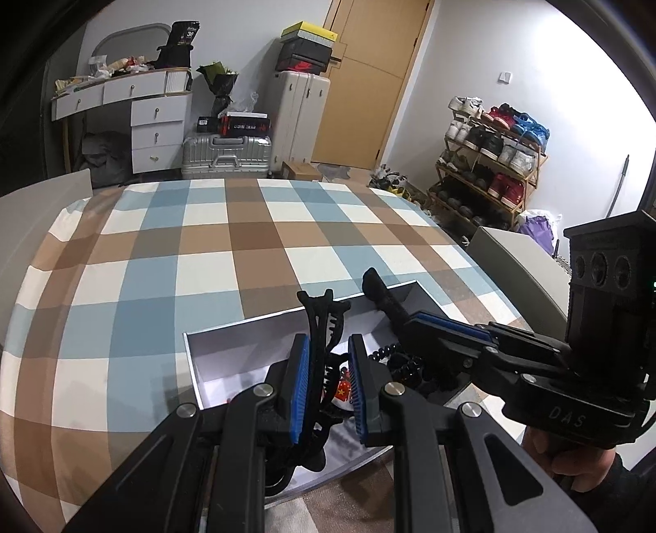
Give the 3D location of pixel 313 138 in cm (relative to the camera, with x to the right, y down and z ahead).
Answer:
(-9.3, -88.6, 140.5)

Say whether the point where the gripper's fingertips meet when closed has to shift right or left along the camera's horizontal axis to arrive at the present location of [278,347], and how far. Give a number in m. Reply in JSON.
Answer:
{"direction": "left", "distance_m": 0.034}

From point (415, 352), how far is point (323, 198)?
0.37 meters

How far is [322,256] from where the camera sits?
1.012ft

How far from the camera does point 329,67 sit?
1.45 m

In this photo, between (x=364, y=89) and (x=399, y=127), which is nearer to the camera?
(x=364, y=89)

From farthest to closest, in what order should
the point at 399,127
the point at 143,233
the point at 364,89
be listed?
the point at 399,127
the point at 364,89
the point at 143,233

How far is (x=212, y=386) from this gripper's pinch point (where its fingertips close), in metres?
0.10

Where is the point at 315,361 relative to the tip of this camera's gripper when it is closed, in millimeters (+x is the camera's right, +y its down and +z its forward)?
(-6, 4, -13)

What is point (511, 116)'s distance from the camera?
3.016 ft

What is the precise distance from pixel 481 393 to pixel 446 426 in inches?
7.80

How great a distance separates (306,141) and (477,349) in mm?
1587

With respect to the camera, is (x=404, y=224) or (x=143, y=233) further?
(x=404, y=224)

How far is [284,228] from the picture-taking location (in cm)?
33.3

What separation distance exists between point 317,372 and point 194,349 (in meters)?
0.07

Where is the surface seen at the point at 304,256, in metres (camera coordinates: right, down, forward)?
(-0.028, -0.028, 0.300)

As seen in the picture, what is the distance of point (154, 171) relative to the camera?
45.78 inches

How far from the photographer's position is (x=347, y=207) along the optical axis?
435 millimetres

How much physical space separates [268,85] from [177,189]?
1.56 m

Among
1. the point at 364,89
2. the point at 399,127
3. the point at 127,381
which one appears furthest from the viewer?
the point at 399,127

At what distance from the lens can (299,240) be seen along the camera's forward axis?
1.055 ft

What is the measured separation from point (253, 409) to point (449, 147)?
1964 millimetres

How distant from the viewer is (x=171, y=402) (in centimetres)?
13.8

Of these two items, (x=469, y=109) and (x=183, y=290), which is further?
(x=469, y=109)

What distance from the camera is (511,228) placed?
1163 millimetres

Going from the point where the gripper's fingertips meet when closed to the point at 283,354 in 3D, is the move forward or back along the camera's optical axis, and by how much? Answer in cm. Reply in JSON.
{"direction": "forward", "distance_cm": 4.7}

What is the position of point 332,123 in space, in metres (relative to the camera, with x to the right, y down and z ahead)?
(0.037, -1.320, 1.837)
